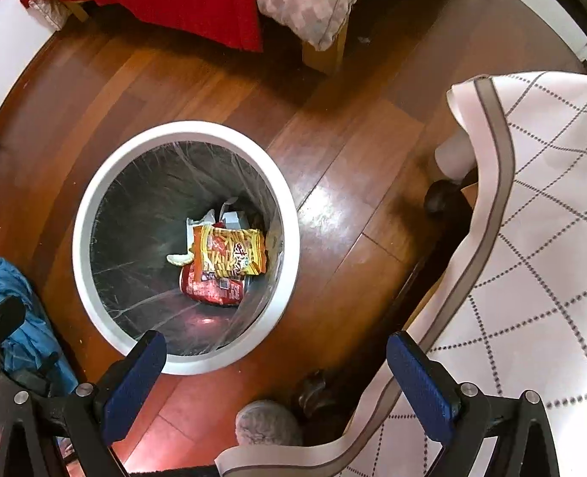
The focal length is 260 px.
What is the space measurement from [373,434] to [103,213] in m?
0.35

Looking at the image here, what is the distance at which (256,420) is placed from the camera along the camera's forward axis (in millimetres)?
385

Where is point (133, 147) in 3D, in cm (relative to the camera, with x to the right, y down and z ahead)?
(-16.0, -9.6, 22.3)

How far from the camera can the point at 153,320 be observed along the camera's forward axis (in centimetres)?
27.1

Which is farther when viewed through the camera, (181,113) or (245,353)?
(181,113)

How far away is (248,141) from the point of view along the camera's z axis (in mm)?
220

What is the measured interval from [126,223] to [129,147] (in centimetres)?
10.7

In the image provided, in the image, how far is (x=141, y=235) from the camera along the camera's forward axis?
0.32 meters

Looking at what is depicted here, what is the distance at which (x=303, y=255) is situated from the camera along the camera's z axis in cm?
47.2

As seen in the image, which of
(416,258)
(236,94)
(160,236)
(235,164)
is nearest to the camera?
(235,164)

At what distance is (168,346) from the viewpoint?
231mm

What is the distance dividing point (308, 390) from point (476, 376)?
1.216 feet

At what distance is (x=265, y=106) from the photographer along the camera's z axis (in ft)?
1.67

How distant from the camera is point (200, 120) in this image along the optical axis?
1.675 feet

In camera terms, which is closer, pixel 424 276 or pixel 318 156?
pixel 424 276

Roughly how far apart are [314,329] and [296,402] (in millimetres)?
150

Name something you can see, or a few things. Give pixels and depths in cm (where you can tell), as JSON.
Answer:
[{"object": "white quilted cloth", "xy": [535, 223]}, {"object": "yellow packet", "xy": [232, 250], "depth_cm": 35.7}]

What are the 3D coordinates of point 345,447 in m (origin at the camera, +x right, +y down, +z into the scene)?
(0.056, 0.205, 0.198)
